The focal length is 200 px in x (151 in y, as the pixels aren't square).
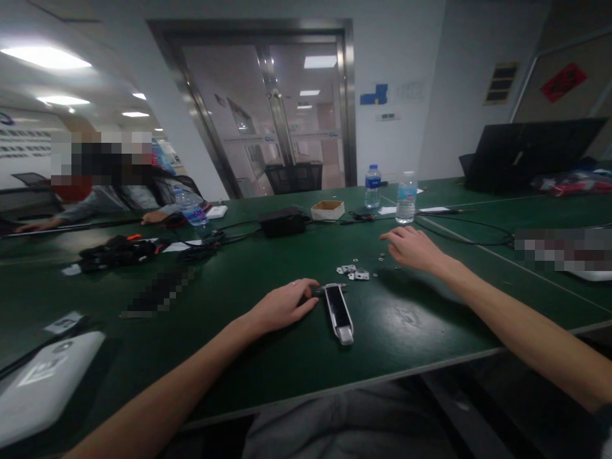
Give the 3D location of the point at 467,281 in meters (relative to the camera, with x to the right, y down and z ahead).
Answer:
(0.247, 0.105, 0.280)

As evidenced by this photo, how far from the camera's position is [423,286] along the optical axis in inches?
14.33

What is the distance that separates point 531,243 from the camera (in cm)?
41.8

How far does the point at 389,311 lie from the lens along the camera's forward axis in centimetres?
32.3

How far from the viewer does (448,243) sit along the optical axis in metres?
0.51

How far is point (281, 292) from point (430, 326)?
0.804ft

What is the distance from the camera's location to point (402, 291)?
359 mm

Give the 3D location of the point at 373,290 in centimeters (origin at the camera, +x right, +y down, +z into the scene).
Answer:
(12.9, 15.7, 37.4)

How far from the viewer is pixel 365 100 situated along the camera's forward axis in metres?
2.32

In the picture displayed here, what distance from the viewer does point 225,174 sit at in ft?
9.22

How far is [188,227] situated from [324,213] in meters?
0.63

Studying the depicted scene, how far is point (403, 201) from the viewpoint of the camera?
60.5cm

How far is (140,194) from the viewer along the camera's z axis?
1.32 m

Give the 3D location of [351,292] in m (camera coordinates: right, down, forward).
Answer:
(0.087, 0.162, 0.377)

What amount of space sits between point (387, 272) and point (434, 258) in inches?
4.89
